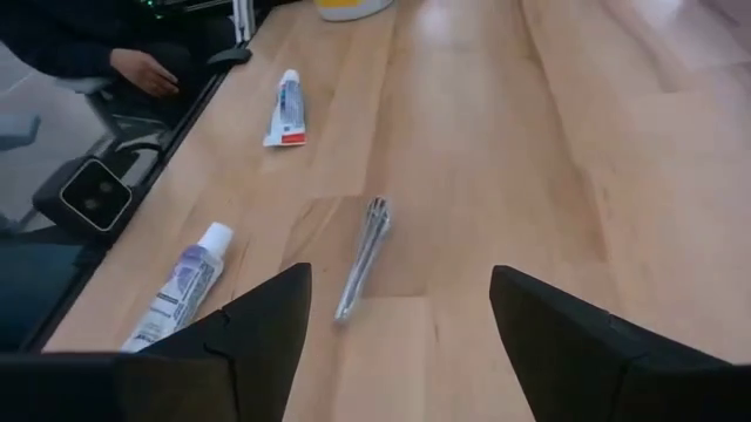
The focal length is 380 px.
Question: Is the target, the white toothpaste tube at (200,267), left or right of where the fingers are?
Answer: From what I can see, left.

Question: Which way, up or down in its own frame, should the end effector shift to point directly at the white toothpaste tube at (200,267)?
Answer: It's down in the gripper's frame.

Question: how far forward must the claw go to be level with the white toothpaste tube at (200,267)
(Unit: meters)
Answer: The white toothpaste tube at (200,267): 0.106 meters.

